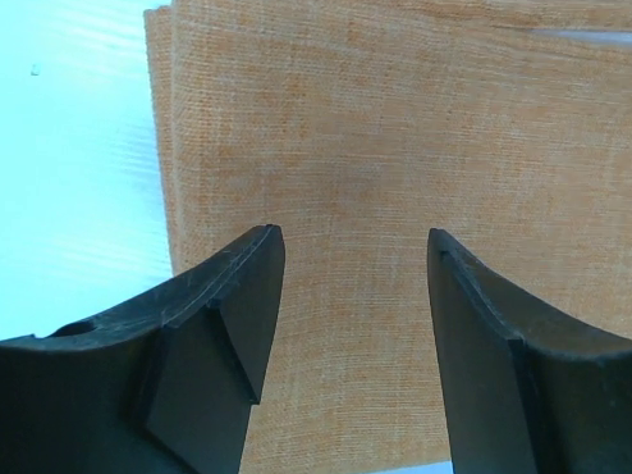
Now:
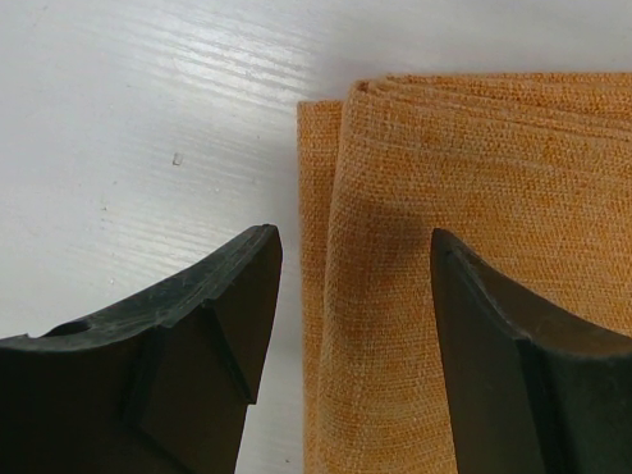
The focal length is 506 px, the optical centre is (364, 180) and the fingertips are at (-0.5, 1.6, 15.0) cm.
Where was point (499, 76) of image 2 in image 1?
out of view
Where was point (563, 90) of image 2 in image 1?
out of view
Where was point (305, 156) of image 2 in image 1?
[152, 57]
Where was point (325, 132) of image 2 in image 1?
[167, 33]
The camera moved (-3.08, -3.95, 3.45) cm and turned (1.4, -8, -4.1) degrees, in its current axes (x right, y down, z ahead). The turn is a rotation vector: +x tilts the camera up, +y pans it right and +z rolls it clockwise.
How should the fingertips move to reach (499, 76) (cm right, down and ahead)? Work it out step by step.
Same point in image 1: out of view, so can't triangulate
Depth ~ 17.2 cm
Right of the camera = (x - centre x) * depth / focal length = (499 - 364) * 17.2 / 506 = 4.6 cm
Down from the camera = (y - centre y) * depth / focal length = (76 - 180) * 17.2 / 506 = -3.5 cm
From the fingertips = (right, down, depth) - fingertips = (4.6, -3.5, 17.2) - (-0.5, 1.6, 15.0) = (5.1, -5.1, 2.2) cm
Would the fingertips close on that exact spot? no
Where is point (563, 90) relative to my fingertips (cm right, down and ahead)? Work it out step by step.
Same point in image 1: out of view, so can't triangulate
Depth ~ 16.6 cm
Right of the camera = (x - centre x) * depth / focal length = (563 - 364) * 16.6 / 506 = 6.5 cm
Down from the camera = (y - centre y) * depth / focal length = (90 - 180) * 16.6 / 506 = -3.0 cm
From the fingertips = (right, down, depth) - fingertips = (6.5, -3.0, 16.6) - (-0.5, 1.6, 15.0) = (7.0, -4.6, 1.6) cm
Would the fingertips close on that exact spot? no
